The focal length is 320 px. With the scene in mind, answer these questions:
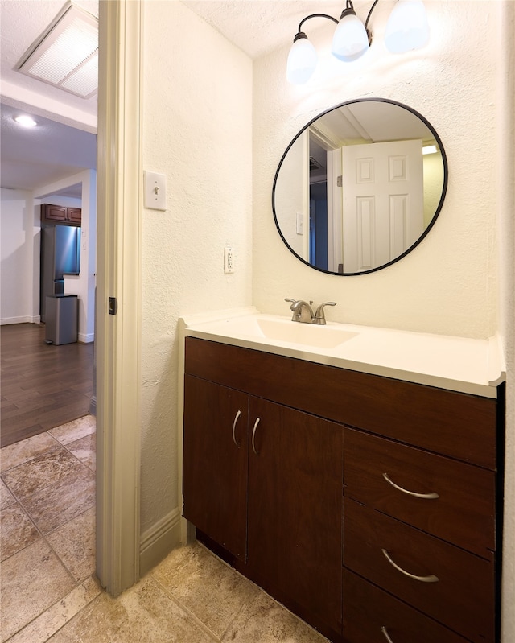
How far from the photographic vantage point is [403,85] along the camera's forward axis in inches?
46.1

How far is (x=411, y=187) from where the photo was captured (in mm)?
1176

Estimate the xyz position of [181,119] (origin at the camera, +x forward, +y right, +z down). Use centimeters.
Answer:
(123, -29, -78)

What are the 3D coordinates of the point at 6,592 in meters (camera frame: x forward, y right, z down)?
(1.08, -0.85, 0.92)

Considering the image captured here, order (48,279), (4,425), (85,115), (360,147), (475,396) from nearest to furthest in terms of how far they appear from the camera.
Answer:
1. (475,396)
2. (360,147)
3. (4,425)
4. (85,115)
5. (48,279)

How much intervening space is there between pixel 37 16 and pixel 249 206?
1390 mm

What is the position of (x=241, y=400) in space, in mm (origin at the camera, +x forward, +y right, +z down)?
(1052, -52, 260)

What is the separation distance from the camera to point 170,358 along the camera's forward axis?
1244 millimetres

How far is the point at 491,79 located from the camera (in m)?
1.01

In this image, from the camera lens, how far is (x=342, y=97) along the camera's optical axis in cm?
131

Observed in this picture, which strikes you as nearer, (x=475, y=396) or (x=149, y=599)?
(x=475, y=396)

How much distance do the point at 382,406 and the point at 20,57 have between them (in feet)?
9.00

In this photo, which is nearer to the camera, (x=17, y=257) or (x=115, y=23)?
(x=115, y=23)

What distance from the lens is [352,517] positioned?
0.81m

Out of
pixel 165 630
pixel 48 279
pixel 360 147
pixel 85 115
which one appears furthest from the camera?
pixel 48 279

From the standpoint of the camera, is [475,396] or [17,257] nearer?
[475,396]

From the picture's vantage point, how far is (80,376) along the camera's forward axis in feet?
10.5

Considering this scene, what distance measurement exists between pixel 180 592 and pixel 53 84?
306 centimetres

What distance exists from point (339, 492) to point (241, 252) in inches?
43.6

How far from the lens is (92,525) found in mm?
1396

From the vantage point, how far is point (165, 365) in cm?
123

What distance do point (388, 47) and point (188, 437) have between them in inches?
62.8

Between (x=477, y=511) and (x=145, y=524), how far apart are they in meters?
1.08
